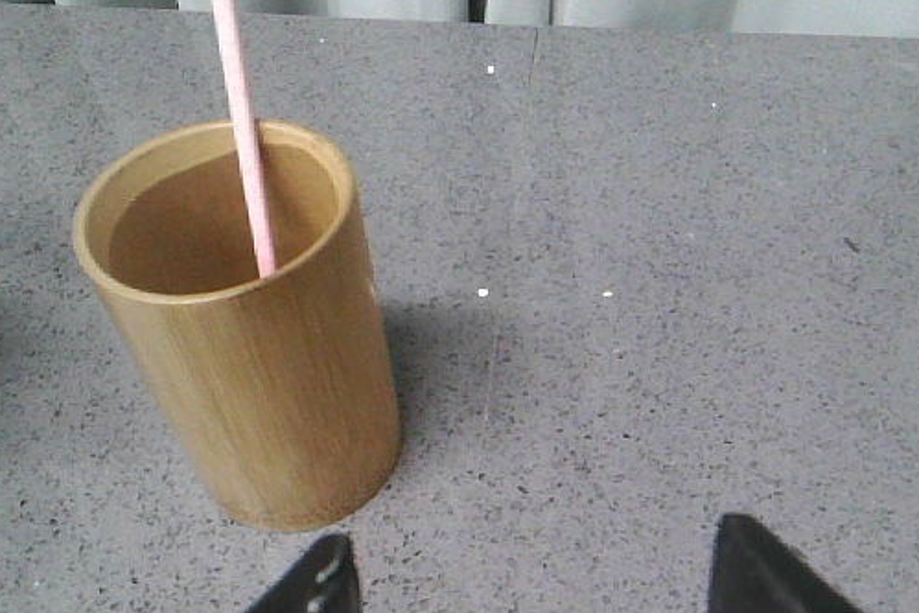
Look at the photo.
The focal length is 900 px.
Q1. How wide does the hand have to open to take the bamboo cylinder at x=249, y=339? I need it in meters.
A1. 0.076

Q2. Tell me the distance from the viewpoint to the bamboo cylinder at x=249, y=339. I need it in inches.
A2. 10.0

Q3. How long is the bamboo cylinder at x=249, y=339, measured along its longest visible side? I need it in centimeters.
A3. 14.4

